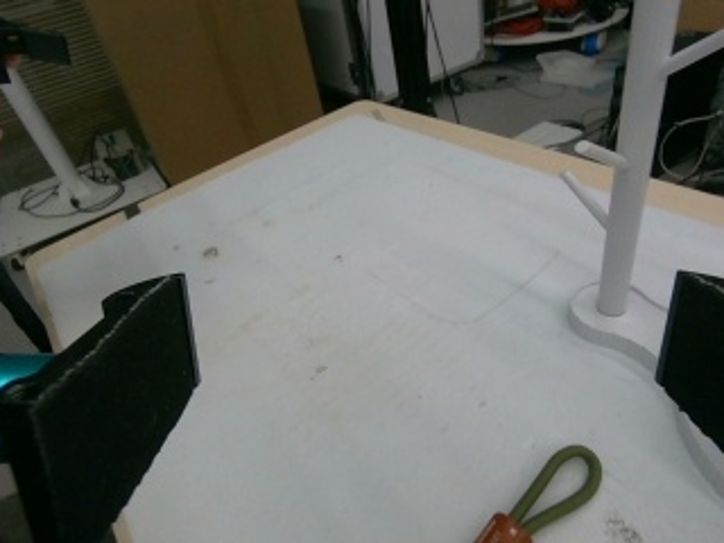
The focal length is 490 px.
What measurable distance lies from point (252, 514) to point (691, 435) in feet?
0.87

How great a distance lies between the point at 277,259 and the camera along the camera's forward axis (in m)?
0.52

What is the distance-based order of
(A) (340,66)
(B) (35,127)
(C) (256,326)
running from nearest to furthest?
(C) (256,326) → (B) (35,127) → (A) (340,66)

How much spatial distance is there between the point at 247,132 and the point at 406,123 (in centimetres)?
143.0

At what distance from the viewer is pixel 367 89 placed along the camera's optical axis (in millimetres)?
1563

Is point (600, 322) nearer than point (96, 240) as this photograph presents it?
Yes

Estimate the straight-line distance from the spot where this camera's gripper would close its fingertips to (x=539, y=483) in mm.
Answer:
216

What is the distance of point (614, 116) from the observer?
1.67 meters

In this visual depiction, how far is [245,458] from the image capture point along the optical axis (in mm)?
339

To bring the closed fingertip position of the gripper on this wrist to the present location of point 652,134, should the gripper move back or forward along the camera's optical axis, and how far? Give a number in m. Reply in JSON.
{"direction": "forward", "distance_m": 0.155}

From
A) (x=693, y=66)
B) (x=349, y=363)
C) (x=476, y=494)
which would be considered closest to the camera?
(x=476, y=494)

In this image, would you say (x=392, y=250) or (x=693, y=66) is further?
(x=693, y=66)

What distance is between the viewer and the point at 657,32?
23.7 cm

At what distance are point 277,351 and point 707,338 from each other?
14.43 inches

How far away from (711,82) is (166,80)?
181.7 cm

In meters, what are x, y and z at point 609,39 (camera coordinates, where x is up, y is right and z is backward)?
(1.276, 1.361, -2.653)

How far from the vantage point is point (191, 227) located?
612 millimetres

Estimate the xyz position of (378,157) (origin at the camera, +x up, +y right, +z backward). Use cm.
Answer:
(15.4, 2.3, -66.0)

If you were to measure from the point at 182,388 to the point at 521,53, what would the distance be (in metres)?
3.12

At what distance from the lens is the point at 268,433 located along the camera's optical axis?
35.1cm

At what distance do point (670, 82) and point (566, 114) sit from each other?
28.09 inches

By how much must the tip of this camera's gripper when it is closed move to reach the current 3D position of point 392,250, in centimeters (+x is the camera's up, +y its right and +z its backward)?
(2.8, 1.9, -38.0)

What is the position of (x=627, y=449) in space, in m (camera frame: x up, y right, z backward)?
(-0.107, 0.160, -0.290)

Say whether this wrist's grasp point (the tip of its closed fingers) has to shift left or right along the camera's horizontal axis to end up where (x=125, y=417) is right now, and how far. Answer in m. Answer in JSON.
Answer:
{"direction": "left", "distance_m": 0.045}

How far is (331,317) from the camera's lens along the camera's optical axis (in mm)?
433

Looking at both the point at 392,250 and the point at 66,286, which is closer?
the point at 392,250

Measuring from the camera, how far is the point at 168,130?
6.197ft
